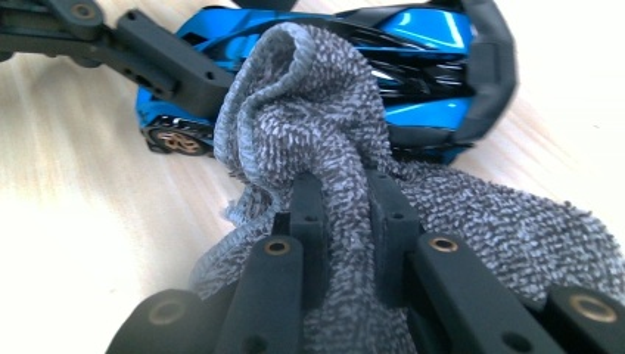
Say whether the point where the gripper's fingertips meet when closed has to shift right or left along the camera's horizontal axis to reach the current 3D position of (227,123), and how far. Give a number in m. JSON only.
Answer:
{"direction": "left", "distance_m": 0.033}

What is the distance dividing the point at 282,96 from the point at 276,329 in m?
0.059

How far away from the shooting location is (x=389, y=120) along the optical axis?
0.102 m

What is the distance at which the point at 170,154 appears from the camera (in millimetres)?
144

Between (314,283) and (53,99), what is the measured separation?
187 millimetres

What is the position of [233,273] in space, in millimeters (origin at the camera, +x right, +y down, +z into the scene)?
(-19, 24, 79)

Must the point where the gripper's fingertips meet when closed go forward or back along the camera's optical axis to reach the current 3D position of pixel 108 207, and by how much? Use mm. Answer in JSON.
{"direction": "forward", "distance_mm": 25}

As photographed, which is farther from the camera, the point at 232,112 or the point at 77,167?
the point at 77,167

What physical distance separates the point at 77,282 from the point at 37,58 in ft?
0.486

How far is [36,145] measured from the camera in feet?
0.523

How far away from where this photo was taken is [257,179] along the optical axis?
8.9 centimetres

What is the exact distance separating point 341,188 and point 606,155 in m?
0.108

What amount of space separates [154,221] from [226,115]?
0.222 ft

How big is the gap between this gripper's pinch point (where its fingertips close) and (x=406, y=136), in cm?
3.2

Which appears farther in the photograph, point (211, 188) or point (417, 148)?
point (211, 188)

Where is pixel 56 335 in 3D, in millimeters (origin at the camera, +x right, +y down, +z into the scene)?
(-93, 58, 116)

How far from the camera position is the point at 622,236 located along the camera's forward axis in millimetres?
105

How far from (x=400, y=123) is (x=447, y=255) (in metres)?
0.049

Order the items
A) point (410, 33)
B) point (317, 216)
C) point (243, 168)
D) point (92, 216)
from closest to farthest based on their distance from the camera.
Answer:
1. point (317, 216)
2. point (243, 168)
3. point (410, 33)
4. point (92, 216)

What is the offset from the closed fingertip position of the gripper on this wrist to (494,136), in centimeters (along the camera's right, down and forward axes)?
(6.3, -2.2, 1.4)

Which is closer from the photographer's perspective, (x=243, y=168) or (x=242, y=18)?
(x=243, y=168)

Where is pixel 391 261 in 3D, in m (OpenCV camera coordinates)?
(0.017, 0.018, 0.068)

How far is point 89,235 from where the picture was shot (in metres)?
0.133

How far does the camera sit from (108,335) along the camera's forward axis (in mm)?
114

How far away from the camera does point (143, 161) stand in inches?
5.72

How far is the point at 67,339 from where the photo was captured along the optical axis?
0.378 ft

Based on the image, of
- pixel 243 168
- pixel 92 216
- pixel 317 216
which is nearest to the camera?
pixel 317 216
